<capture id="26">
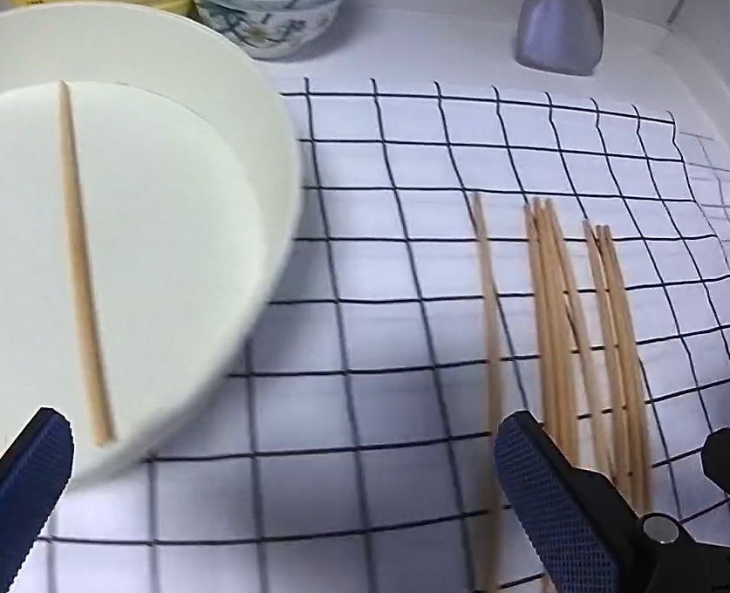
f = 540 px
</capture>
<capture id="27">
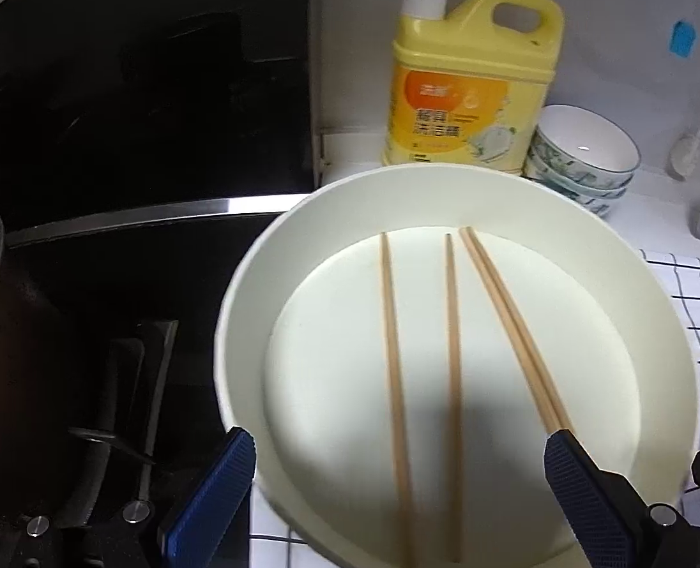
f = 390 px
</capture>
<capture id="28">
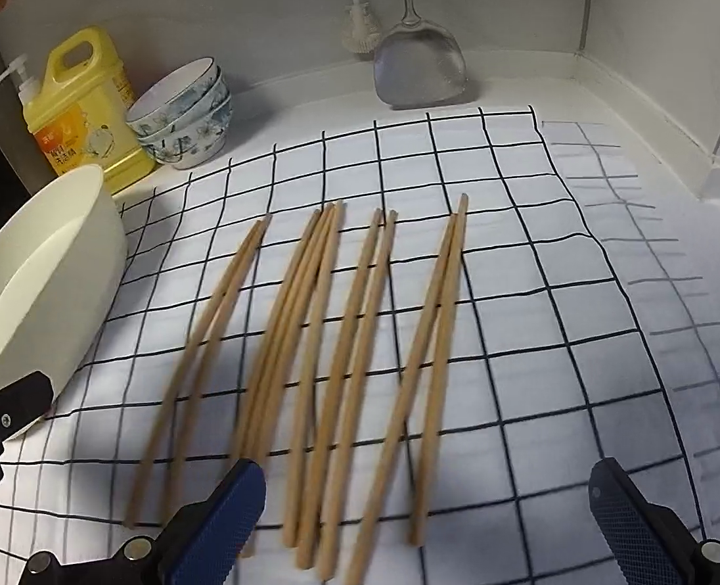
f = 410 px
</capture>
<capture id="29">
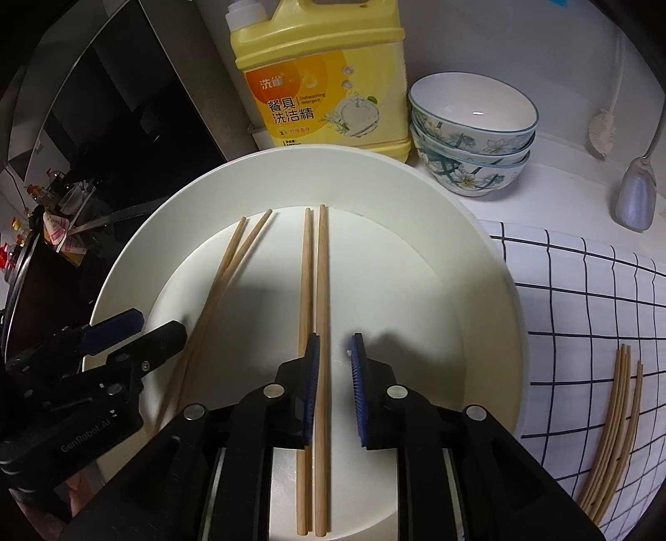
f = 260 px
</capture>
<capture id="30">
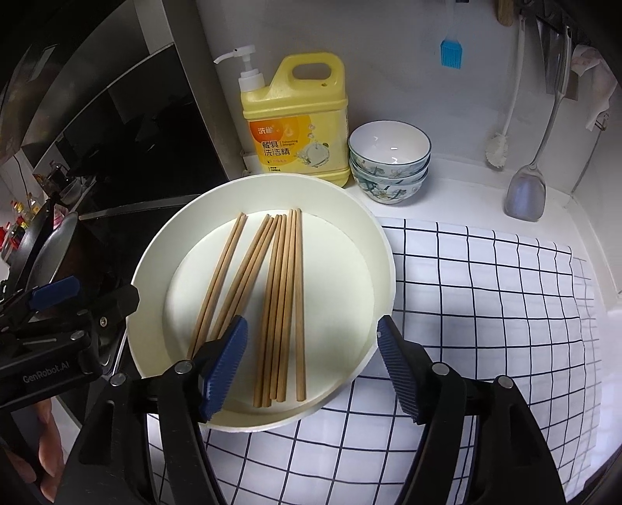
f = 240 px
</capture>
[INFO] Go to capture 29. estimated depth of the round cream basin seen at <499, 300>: 10 cm
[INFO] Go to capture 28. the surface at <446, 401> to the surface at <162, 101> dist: 44 cm
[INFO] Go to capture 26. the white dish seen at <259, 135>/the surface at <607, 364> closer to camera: The white dish seen at <259, 135>
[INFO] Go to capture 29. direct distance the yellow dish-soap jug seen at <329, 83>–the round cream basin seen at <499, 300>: 19 cm
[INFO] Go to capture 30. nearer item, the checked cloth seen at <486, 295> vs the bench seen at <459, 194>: The checked cloth
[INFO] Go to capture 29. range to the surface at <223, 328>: 18 cm
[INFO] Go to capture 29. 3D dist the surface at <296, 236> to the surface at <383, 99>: 14 cm
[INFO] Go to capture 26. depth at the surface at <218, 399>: 24 cm
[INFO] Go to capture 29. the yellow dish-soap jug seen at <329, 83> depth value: 16 cm
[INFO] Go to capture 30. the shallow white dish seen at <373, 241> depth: 23 cm
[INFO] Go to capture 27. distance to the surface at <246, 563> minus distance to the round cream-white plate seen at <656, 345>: -3 cm
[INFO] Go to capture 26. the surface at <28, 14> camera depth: 25 cm
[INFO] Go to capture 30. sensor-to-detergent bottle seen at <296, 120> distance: 26 cm
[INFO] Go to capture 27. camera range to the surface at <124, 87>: 27 cm
